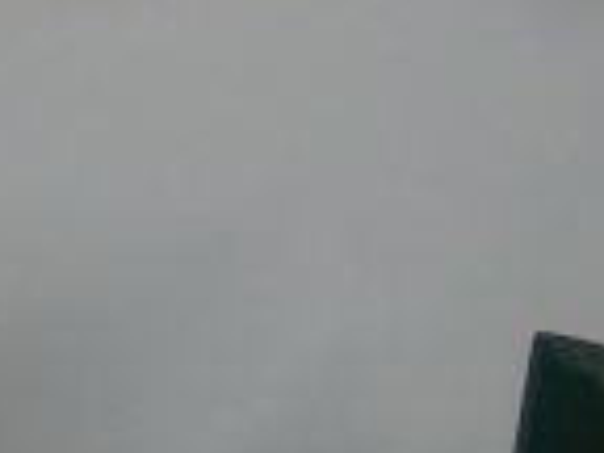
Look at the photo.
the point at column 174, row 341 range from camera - 0.19 m
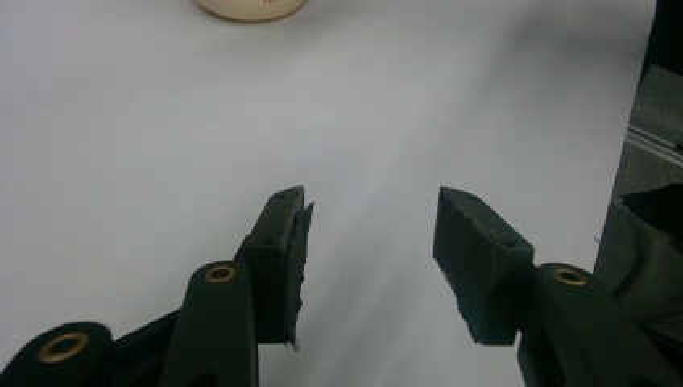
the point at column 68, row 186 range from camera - 0.19 m
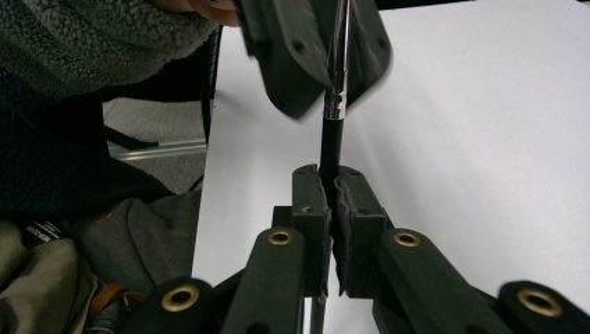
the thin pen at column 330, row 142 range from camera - 0.09 m
